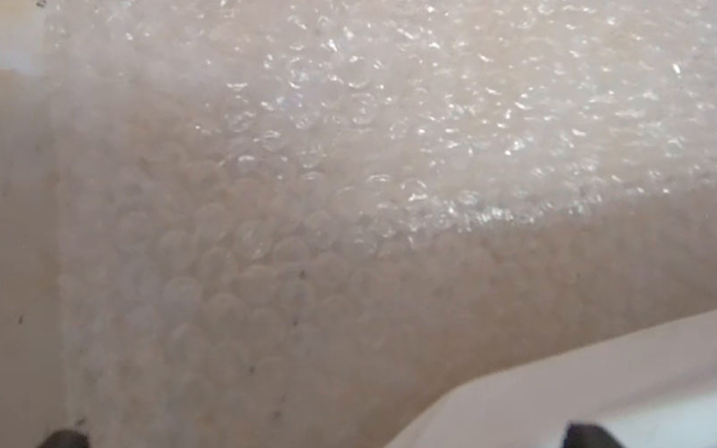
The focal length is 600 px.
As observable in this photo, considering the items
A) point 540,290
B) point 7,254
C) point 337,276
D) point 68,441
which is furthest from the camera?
point 540,290

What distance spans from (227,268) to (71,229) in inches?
1.56

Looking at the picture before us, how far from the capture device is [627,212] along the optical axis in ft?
0.697

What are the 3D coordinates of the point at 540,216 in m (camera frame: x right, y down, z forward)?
(0.058, -0.004, 0.198)

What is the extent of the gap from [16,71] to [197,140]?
0.048m

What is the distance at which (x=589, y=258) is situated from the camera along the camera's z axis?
20.3 cm

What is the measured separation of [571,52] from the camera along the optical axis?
21.4 centimetres

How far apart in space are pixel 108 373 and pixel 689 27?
23.9 centimetres

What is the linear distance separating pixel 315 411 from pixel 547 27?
144 mm

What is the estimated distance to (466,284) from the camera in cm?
18.4

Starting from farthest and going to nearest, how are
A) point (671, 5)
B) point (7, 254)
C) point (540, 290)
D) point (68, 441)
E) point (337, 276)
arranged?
point (671, 5) → point (540, 290) → point (337, 276) → point (7, 254) → point (68, 441)

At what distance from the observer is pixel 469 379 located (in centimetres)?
18.1

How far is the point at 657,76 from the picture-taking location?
9.02 inches

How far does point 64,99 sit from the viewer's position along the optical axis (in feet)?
0.479

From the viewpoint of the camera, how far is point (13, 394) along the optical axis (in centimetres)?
13.6

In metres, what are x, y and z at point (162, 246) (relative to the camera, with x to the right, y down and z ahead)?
(-0.050, 0.005, 0.152)

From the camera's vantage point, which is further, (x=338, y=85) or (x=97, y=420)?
(x=338, y=85)

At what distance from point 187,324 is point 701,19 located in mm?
228

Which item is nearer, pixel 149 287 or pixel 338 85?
pixel 149 287

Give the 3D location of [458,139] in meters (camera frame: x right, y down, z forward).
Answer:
(0.031, -0.026, 0.190)

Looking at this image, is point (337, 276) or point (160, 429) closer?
point (160, 429)

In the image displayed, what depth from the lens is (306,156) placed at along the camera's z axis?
170 mm

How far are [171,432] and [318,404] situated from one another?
3.7cm
